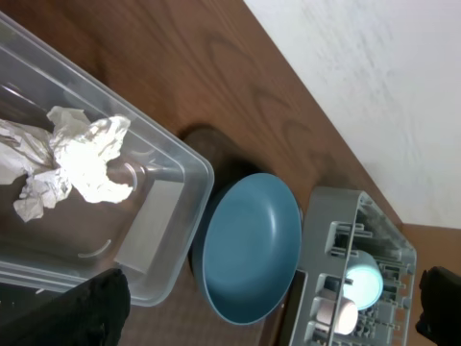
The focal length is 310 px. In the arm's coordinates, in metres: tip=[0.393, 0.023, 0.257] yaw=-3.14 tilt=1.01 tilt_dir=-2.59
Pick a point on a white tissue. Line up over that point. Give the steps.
White tissue: at (12, 149)
Spot straight below the gripper: (12, 212)
Gap right in the image ~ -0.010 m
Gap up in the image ~ 0.049 m
Image right, in the arm's axes = (cos(yaw), sin(yaw)) = (cos(-3.14), sin(-3.14)) = (-1.000, -0.002)
Image up, in the arm's axes = (-sin(yaw), cos(yaw)) = (0.002, -1.000)
Move = gap right * image right + gap up * image up = -0.010 * (-1.000, -0.002) + 0.049 * (0.002, -1.000) = (0.010, -0.049) m
Goal = tip + move = (0.393, 0.023) + (0.010, -0.049) = (0.403, -0.026) m
Length of the move = sqrt(0.010**2 + (-0.049)**2) = 0.050 m
Lined up before the move (within 0.02 m)? 0.050 >= 0.02, so no
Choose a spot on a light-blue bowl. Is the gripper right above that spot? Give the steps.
Light-blue bowl: at (246, 248)
Spot straight below the gripper: (12, 212)
Gap right in the image ~ 0.281 m
Gap up in the image ~ -0.078 m
Image right, in the arm's axes = (cos(yaw), sin(yaw)) = (cos(-3.14), sin(-3.14)) = (-1.000, -0.002)
Image up, in the arm's axes = (-sin(yaw), cos(yaw)) = (0.002, -1.000)
Move = gap right * image right + gap up * image up = 0.281 * (-1.000, -0.002) + (-0.078) * (0.002, -1.000) = (-0.281, 0.077) m
Goal = tip + move = (0.393, 0.023) + (-0.281, 0.077) = (0.112, 0.100) m
Length of the move = sqrt((-0.281)**2 + 0.077**2) = 0.291 m
Lined up (within 0.02 m)? 0.291 >= 0.02, so no
